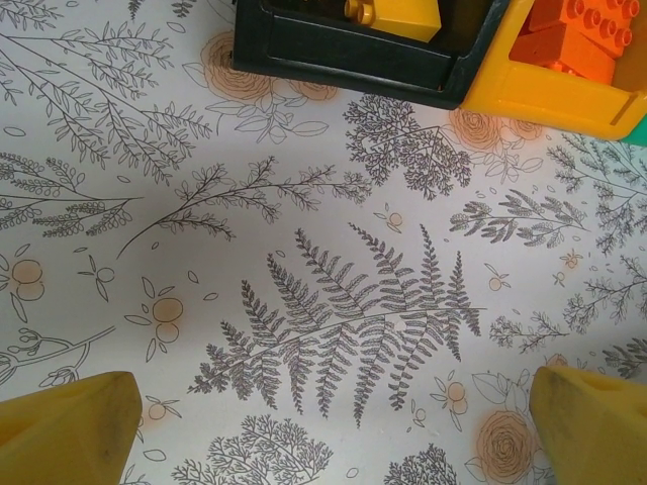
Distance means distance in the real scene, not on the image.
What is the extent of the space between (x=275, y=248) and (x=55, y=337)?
0.101 meters

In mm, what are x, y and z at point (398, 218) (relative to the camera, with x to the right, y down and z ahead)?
(40, -14, 220)

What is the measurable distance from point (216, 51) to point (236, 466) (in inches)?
7.98

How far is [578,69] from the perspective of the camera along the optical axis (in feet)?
0.726

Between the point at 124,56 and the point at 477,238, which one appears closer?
the point at 124,56

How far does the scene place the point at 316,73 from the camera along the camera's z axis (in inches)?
7.33

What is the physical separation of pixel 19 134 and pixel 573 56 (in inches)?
11.07

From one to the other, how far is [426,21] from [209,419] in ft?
0.734

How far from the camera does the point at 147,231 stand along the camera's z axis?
17.9 centimetres

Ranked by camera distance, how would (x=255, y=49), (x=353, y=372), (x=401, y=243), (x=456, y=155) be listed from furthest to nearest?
(x=456, y=155) → (x=401, y=243) → (x=353, y=372) → (x=255, y=49)

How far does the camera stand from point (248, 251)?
19.2cm

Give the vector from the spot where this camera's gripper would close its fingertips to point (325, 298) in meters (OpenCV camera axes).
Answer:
(-0.003, -0.006, 0.106)

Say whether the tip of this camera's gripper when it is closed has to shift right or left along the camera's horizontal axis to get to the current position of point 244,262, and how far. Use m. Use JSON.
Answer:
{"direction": "left", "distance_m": 0.042}

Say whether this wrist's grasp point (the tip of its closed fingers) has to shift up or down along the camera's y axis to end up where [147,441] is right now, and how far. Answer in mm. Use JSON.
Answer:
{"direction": "down", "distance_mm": 50}

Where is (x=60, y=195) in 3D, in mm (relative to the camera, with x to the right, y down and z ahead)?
(-117, -21, 171)

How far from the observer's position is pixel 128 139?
18.3 cm

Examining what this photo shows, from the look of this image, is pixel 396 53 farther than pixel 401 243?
No

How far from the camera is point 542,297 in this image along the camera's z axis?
243mm

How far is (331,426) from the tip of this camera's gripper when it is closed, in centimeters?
11.1

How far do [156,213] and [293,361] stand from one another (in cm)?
9.5

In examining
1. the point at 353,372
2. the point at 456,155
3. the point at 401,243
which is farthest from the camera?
the point at 456,155

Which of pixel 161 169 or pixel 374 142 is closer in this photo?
pixel 161 169

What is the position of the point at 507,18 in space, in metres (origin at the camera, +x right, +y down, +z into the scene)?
(0.085, -0.105, 0.182)

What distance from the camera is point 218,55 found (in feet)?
0.667

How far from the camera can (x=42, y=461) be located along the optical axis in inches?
2.54

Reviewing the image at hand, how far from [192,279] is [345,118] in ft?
0.391

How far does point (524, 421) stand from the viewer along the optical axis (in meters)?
0.224
